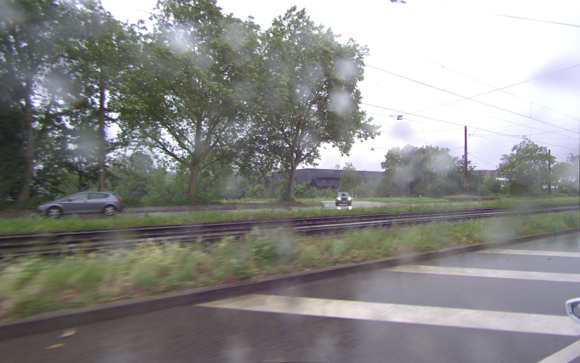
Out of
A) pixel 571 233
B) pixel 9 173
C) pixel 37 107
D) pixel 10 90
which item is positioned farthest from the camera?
pixel 37 107

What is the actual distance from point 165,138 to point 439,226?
32154 millimetres

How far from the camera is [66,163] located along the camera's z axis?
85.3 ft

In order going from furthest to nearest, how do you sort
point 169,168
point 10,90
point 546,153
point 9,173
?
point 546,153
point 169,168
point 10,90
point 9,173

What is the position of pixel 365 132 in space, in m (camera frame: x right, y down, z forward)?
(7.46, -5.04, 30.22)

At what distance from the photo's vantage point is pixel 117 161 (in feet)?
90.8

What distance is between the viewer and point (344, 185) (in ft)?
249

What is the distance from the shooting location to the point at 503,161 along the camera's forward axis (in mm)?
71645

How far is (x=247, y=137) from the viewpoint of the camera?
29.8 m

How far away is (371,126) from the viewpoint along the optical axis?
1124 inches

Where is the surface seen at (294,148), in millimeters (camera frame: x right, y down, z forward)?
(281, -3814, 33471)

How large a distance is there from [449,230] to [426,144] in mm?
68061

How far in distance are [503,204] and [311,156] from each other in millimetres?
23092

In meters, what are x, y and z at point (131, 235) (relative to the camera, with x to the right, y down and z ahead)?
(-4.49, 1.38, 8.31)

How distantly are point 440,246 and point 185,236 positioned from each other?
21.1 feet

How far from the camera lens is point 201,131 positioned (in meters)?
30.3

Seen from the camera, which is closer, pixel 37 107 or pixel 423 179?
pixel 37 107

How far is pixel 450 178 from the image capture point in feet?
209

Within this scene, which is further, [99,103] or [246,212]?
[99,103]

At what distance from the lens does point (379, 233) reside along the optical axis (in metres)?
7.33

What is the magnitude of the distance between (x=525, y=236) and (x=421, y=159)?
6224 cm

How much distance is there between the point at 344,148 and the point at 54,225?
1382 inches

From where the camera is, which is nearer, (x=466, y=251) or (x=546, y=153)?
(x=466, y=251)
